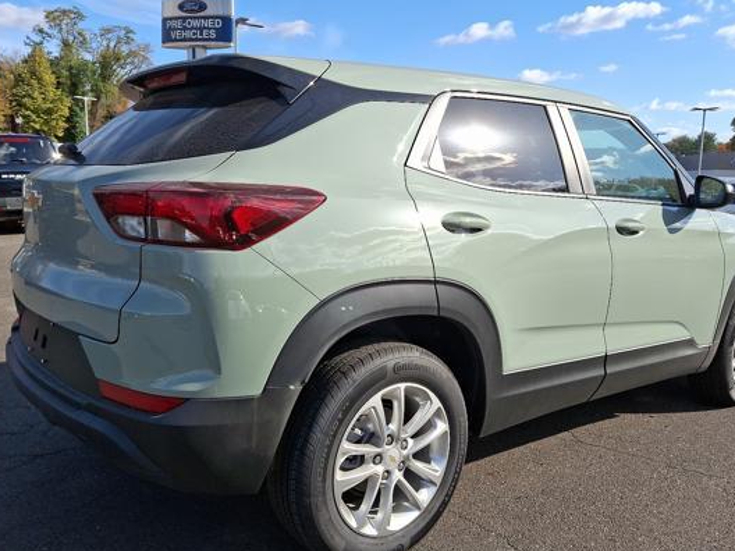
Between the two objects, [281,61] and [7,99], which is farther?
[7,99]

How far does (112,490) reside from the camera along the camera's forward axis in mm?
3169

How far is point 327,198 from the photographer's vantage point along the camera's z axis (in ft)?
7.72

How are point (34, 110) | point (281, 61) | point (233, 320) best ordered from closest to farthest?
point (233, 320) → point (281, 61) → point (34, 110)

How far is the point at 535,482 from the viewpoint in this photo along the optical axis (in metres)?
3.31

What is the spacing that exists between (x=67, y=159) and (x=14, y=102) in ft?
239

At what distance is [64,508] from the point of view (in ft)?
9.86

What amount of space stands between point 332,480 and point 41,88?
75.2 meters

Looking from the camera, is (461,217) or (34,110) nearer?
(461,217)

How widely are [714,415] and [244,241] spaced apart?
11.4 feet

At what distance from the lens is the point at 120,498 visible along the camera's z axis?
310 centimetres

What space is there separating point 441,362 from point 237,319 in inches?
35.6

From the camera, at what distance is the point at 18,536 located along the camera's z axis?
2778 mm

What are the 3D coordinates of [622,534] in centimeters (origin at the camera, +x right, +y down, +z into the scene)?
(105, 107, 284)

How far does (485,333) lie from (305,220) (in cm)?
91

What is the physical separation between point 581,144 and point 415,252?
4.45 feet

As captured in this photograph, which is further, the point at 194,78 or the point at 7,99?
the point at 7,99

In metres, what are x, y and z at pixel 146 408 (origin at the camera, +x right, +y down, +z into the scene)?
(-0.70, 0.42, 2.22)

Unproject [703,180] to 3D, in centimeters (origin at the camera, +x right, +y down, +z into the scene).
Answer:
(194, -55, 398)

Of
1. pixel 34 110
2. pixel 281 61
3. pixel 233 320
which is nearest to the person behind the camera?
pixel 233 320

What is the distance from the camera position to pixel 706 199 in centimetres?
391

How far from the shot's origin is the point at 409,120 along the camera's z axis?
2.72 meters

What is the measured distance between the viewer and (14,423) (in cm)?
389
